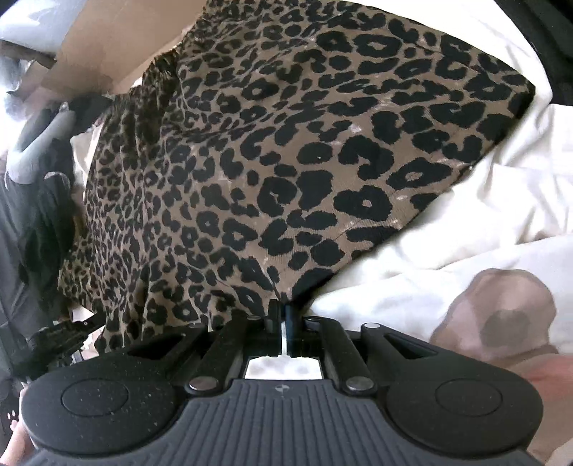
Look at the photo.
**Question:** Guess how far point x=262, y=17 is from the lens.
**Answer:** Approx. 8.0 in.

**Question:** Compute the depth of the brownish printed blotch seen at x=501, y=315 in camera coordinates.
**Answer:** Approx. 3.8 in.

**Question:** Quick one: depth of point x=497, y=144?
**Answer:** Approx. 4.2 in.

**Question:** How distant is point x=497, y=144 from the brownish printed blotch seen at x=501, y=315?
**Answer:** Approx. 3.7 in.

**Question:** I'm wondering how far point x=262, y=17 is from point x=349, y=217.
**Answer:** Approx. 9.3 in.

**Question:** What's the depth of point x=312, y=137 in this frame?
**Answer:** Approx. 6.5 in.

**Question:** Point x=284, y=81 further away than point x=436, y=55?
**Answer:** Yep.

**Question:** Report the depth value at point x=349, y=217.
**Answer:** Approx. 6.1 in.

